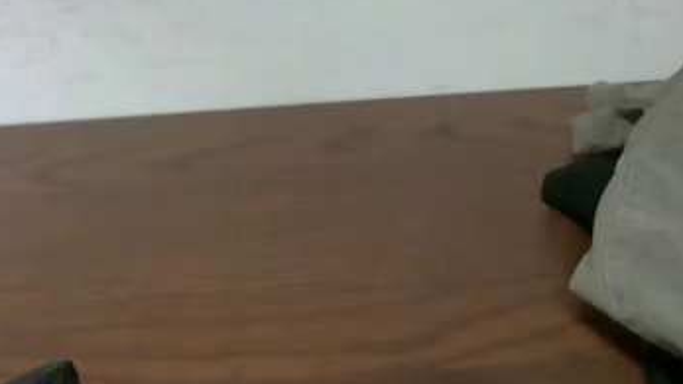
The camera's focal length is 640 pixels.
* **farther item, pixel x=569, y=197 vs pixel x=577, y=91:** Pixel x=577, y=91
* **pixel x=504, y=367 compared to pixel x=473, y=229, nearer:** Pixel x=504, y=367
* **pixel x=152, y=188 camera distance:** 50.3cm
* **pixel x=34, y=160 distance from viewpoint:** 56.0cm
* **sensor-to-pixel x=272, y=176 distance:** 50.2cm
